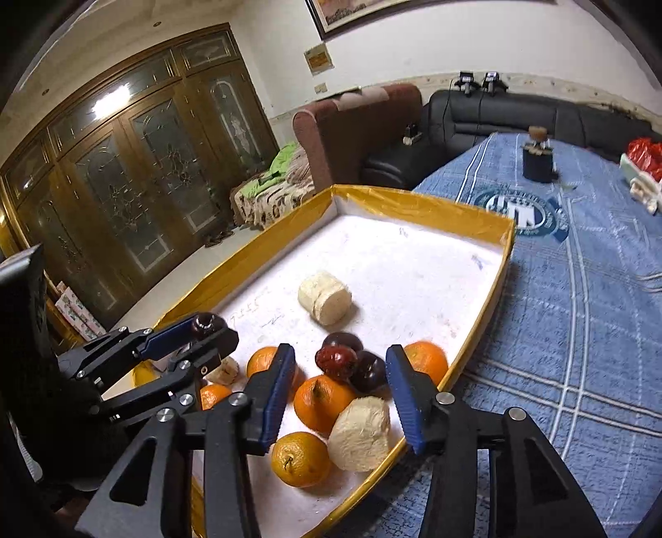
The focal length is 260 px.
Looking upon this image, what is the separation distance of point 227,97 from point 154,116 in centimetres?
91.3

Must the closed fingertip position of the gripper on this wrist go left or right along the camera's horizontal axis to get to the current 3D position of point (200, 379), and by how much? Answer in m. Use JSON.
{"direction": "left", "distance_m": 0.074}

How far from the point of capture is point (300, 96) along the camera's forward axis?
84.64 inches

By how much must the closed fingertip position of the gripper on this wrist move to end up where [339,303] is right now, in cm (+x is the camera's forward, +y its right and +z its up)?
(6.6, 0.0, 2.3)

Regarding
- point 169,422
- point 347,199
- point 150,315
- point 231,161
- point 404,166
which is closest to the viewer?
point 169,422

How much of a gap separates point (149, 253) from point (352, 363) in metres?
3.035

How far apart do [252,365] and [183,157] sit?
3.005 m

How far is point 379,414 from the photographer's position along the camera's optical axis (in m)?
0.106

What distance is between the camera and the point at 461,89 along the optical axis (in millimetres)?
1052

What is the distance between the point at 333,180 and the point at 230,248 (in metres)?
1.456

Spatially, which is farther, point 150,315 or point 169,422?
point 150,315

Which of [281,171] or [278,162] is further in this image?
[278,162]

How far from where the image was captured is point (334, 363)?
0.133 m

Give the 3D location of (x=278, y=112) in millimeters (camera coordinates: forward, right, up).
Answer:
(2545, -725, 2121)

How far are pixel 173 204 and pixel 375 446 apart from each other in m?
3.052

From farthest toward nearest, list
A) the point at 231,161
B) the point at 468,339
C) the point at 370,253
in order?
the point at 231,161 > the point at 370,253 > the point at 468,339

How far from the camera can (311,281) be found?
7.81 inches

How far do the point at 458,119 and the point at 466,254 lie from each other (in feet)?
4.673

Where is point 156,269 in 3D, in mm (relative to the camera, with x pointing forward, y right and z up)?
(2373, -2073, 179)

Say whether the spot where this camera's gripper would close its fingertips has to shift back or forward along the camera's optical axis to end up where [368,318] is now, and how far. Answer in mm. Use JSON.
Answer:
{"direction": "forward", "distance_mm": 71}

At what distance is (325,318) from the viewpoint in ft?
0.629

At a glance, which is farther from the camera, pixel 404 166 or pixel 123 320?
pixel 123 320

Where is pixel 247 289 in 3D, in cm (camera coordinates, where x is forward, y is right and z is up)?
(26.7, -9.8, -0.5)

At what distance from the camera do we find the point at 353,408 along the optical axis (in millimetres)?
112

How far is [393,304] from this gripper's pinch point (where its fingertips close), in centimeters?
8.9

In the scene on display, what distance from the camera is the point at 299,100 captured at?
2.205 m

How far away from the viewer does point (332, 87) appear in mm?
1835
